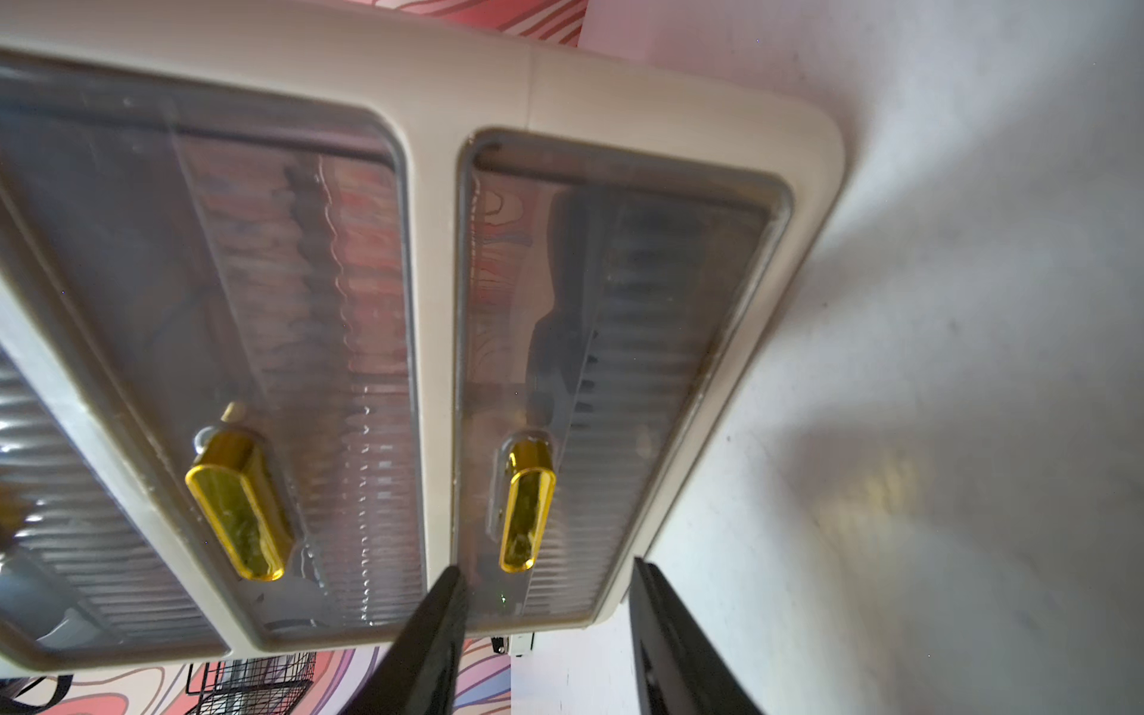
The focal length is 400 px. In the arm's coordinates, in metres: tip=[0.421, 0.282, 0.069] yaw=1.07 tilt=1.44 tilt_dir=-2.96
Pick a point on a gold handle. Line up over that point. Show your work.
Gold handle: pixel (530, 472)
Where the gripper would land: (772, 583)
Gap right in the picture ≈ -0.007 m
Gap up in the picture ≈ 0.025 m
Picture right, in the arm's axes = (cos(yaw), sin(yaw)) = (cos(1.07), sin(1.07)) = (0.480, 0.877)
Picture up, in the arm's axes = (-sin(yaw), cos(yaw)) = (-0.877, 0.480)
Move = gap right * picture right + gap up * picture up = -0.007 * (0.480, 0.877) + 0.025 * (-0.877, 0.480) = (-0.025, 0.006) m
Target = tip + move = (0.421, 0.282) + (-0.025, 0.006) = (0.396, 0.288) m
Distance to move = sqrt((-0.025)^2 + 0.006^2) = 0.026 m
Lined up before the move (within 0.02 m)? 0.026 >= 0.02, so no
